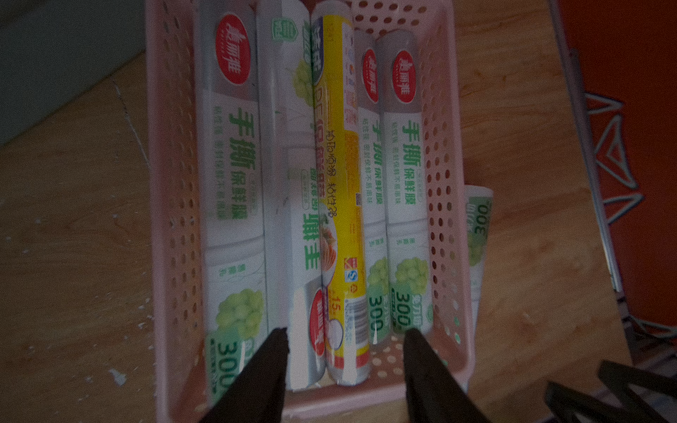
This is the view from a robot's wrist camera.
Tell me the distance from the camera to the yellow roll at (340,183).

7.9 inches

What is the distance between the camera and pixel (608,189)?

15.3 inches

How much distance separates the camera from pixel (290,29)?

7.6 inches

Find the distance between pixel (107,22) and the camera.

7.6 inches

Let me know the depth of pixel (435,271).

10.0 inches

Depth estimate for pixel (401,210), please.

9.4 inches

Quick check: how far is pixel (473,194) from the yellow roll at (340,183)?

6.0 inches

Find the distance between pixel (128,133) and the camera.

9.5 inches

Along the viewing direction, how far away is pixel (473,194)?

10.0 inches

